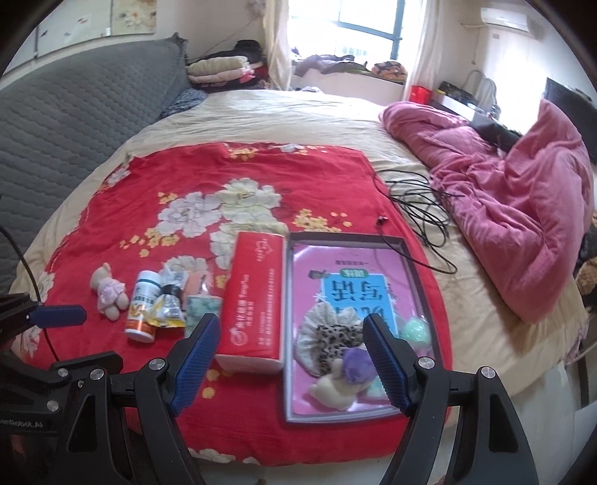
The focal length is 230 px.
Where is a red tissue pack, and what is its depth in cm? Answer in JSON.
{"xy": [254, 299], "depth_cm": 26.1}
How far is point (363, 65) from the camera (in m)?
2.06
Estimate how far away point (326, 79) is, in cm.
217.3
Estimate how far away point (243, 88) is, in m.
1.50
